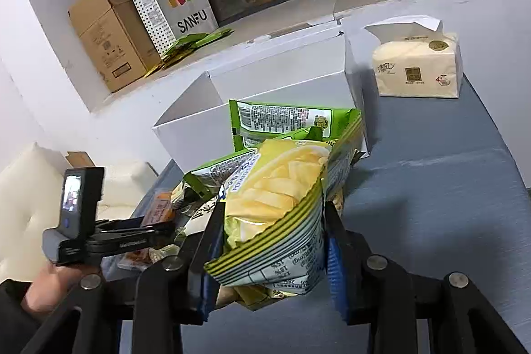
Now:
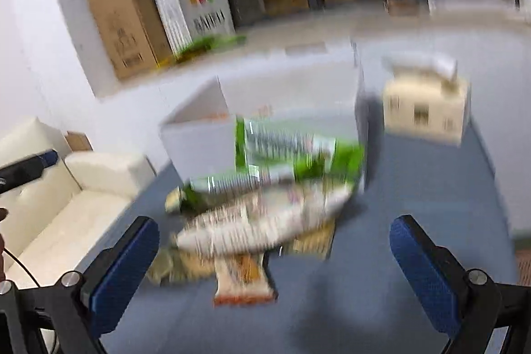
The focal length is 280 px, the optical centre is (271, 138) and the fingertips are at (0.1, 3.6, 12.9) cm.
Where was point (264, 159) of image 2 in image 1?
[262, 136]
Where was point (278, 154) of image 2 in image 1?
[275, 129]
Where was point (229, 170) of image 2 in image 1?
[229, 154]
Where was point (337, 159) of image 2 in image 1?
[335, 124]
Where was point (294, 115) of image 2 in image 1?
[286, 93]
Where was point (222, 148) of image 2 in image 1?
[219, 135]
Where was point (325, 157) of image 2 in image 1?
[322, 124]
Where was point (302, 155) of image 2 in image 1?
[299, 127]
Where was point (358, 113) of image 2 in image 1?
[350, 81]
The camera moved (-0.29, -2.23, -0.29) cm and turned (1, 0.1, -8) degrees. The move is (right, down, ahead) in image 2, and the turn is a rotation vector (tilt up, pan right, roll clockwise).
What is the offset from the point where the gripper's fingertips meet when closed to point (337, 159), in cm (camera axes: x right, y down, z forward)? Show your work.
Match in image 1: (335, 124)
Lens distortion: small
Corrected for the turn = (335, 124) rotated by (-1, -0.1, 8) degrees = (335, 138)
Parallax in y = 138 - 159 = -21 px
Pixels from centre = 138 - 138 = 0 px
Depth = (focal length * move down - pixels from centre * move ahead) / parallax = (280 * (-2.23) - 0 * (-0.29)) / (-21) = (-624.4 - 0) / (-21) = -624.4 / (-21) = 29.7 cm
Right of the camera: about 7.2 cm
Down from the camera: about 2.3 cm
Offset = (right, down, depth) - fingertips = (7.2, 2.3, 29.7) - (0.1, 3.6, 12.9) = (7.1, -1.3, 16.8) cm
Would the fingertips close on that exact spot? no
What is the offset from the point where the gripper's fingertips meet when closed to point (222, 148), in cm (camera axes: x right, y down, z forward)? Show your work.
Match in image 1: (219, 135)
Lens distortion: too large to triangulate
Depth: about 35.9 cm
Right of the camera = (x - centre x) * depth / focal length = (222 - 271) * 35.9 / 280 = -6.3 cm
Down from the camera = (y - centre y) * depth / focal length = (148 - 138) * 35.9 / 280 = 1.3 cm
Offset = (right, down, depth) - fingertips = (-6.3, 1.3, 35.9) - (0.1, 3.6, 12.9) = (-6.4, -2.3, 23.0) cm
Would the fingertips close on that exact spot? no
